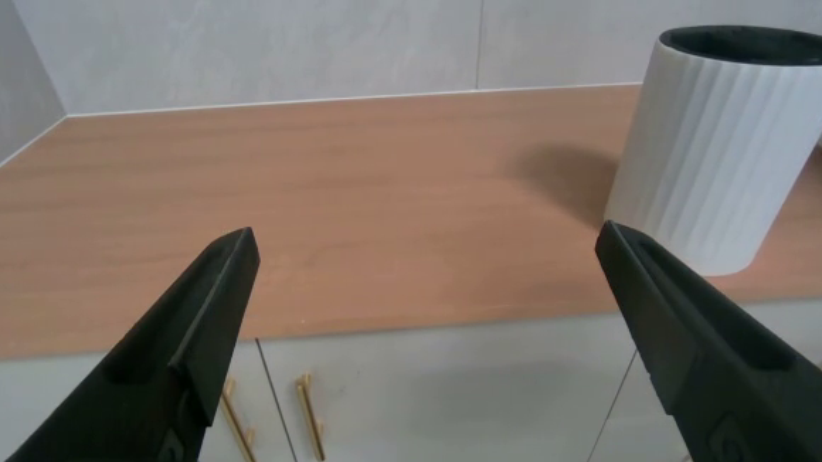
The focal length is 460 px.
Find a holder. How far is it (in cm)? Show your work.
Location: (726, 142)
Endpoints: (642, 86), (800, 173)
Size in the image = √((800 - 642)² + (173 - 86)²) = 180 px
Physical size ≈ 15.2 cm
Depth = focal length × physical size / size in the image = 460 × 15.2 / 180 = 38.8 cm
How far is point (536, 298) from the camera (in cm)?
43.1
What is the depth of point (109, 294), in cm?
45.0
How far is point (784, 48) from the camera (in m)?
0.399
